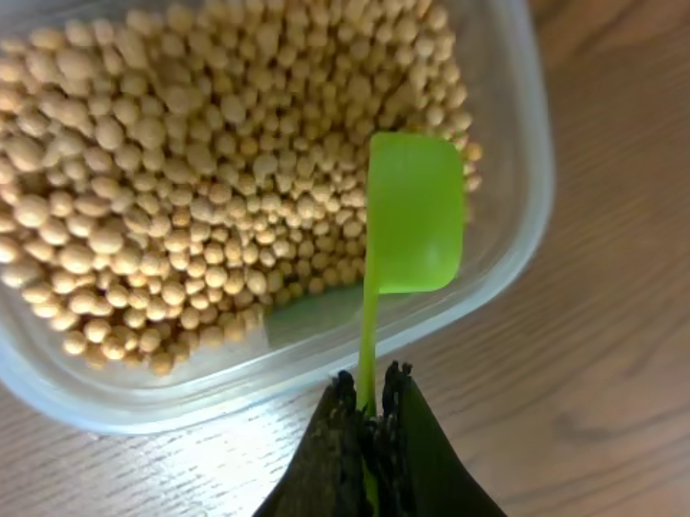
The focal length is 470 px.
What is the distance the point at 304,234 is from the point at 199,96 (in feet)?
0.16

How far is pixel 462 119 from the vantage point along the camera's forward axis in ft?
0.48

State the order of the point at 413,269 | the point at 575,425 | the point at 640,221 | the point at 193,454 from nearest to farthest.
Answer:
the point at 413,269
the point at 193,454
the point at 640,221
the point at 575,425

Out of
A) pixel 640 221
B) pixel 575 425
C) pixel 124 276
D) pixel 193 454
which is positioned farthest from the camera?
pixel 575 425

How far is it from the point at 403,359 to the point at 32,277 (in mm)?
156

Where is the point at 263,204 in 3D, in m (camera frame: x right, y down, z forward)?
(-0.024, -0.016, 0.139)

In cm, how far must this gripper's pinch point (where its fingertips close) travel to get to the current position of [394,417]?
2.0

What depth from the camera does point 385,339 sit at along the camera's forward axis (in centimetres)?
13.8

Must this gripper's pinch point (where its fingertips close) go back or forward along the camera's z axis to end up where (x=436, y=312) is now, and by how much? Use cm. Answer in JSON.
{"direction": "forward", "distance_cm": 4.5}

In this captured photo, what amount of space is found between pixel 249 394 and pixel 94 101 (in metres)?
0.09

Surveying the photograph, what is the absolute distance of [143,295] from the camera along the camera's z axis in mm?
132

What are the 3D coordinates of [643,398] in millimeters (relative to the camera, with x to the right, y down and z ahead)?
(176, 83, 268)

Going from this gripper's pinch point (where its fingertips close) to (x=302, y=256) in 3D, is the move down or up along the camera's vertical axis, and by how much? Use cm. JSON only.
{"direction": "up", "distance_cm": 3.5}

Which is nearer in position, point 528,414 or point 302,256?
point 302,256

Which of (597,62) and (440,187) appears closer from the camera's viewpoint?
(440,187)

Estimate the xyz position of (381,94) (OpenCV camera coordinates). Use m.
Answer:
(0.011, -0.051, 0.144)

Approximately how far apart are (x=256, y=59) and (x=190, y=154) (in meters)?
0.03

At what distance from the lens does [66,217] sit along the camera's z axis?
0.12 meters

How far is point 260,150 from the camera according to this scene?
5.44 inches

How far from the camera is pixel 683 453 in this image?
11.32 inches

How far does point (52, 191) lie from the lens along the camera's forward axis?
0.12 m

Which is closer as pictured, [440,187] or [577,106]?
[440,187]

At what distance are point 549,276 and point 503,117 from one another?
0.406 feet

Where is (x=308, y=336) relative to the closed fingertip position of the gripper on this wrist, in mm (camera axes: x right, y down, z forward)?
(-13, -11, 43)

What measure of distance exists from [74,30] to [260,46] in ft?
0.15

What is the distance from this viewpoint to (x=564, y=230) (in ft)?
0.75

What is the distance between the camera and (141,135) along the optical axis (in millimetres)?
123
